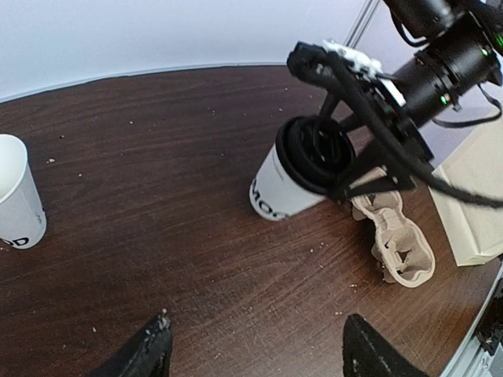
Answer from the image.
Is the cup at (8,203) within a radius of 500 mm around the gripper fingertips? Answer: Yes.
